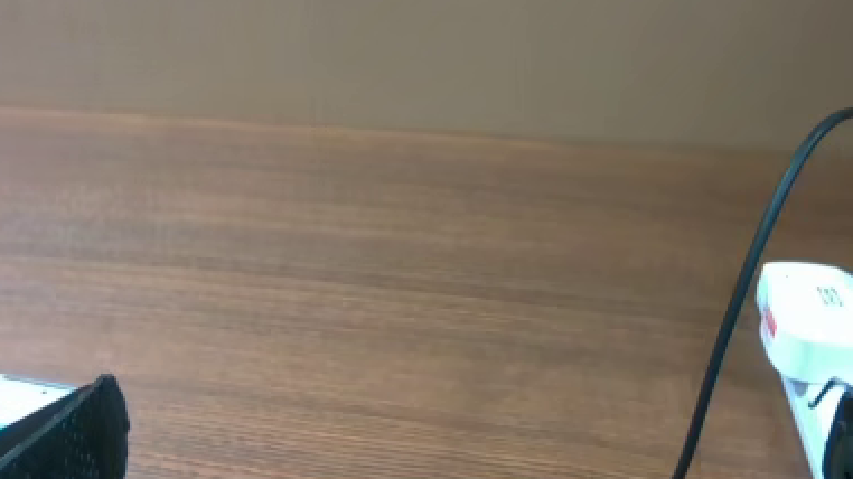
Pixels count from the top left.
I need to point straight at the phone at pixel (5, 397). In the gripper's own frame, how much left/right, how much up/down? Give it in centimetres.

left by 22.3cm, then down by 17.1cm

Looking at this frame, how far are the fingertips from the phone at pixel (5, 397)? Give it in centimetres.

33.8cm

